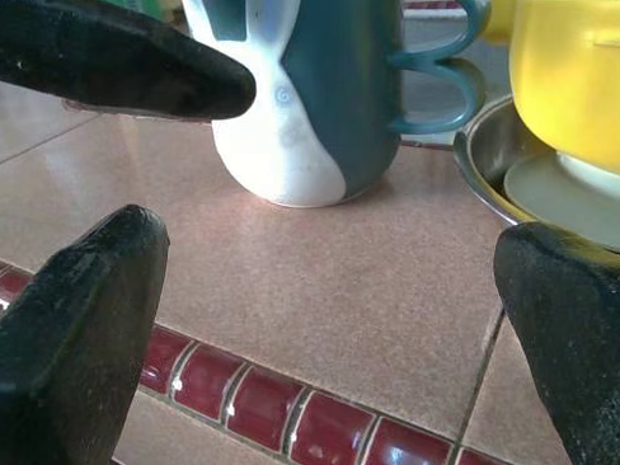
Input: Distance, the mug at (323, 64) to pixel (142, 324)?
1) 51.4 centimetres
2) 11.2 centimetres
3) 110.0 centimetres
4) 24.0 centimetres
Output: 2)
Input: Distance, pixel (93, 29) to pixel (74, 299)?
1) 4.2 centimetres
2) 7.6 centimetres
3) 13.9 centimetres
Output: 2)
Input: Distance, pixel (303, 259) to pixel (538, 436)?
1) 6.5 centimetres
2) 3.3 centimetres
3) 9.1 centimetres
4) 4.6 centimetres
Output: 3)
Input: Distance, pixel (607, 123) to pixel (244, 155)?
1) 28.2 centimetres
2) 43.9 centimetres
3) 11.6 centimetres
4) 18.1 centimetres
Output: 3)
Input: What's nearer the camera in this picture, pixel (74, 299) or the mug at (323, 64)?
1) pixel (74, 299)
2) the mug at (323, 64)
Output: 1)
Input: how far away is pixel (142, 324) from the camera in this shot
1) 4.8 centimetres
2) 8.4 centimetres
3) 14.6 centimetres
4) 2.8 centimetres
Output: 2)
